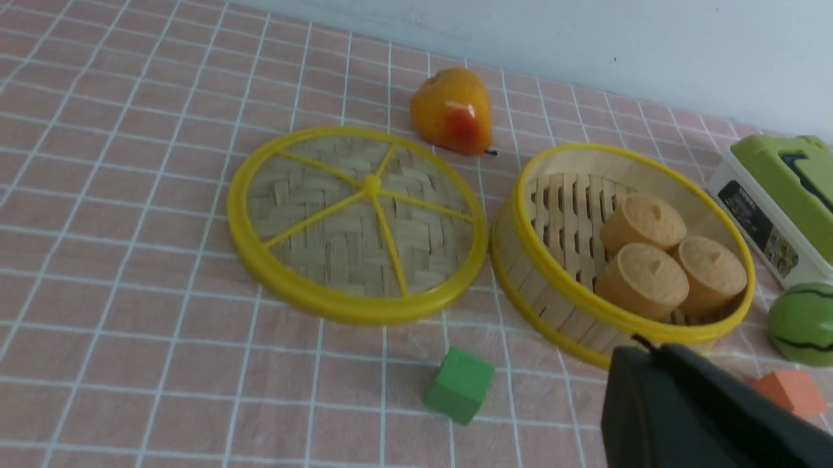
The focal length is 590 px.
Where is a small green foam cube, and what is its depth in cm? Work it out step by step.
Location: (455, 395)
Opposite edges: (446, 414), (475, 357)
Apparent size = √((475 − 446)² + (414 − 357)²) = 64 px
Real size ≈ 4.6 cm
Distance from the camera = focal length × real size / apparent size = 590 × 4.6 / 64 = 42.4 cm
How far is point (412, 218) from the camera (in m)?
0.500
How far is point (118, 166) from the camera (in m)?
0.499
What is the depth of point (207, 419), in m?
0.380
